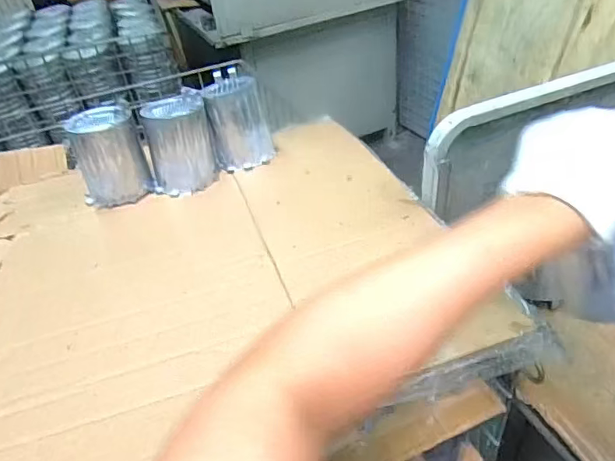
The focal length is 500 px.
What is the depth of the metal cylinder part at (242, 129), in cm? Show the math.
Edge pixels: (227, 78), (250, 168)
True span ~ 14.1 cm
Span in the image = sqrt((250 - 227)**2 + (168 - 78)**2) = 93 px
Distance = focal length * true span / span in the image = 500 * 14.1 / 93 = 75.8 cm
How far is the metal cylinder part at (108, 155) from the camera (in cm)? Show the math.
Edge pixels: (94, 107), (124, 204)
True span ~ 14.3 cm
Span in the image = sqrt((124 - 94)**2 + (204 - 107)**2) = 102 px
Distance = focal length * true span / span in the image = 500 * 14.3 / 102 = 70.1 cm
